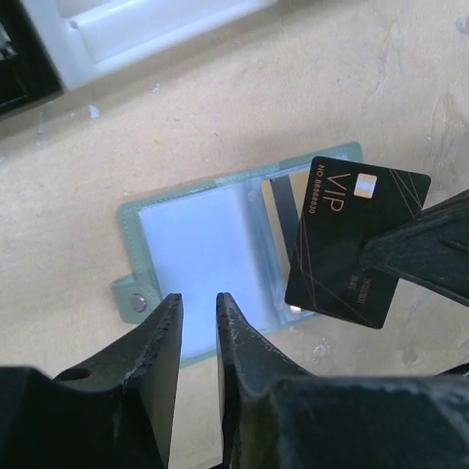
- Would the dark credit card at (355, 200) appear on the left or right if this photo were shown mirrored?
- Left.
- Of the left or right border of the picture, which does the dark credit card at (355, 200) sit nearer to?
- Right.
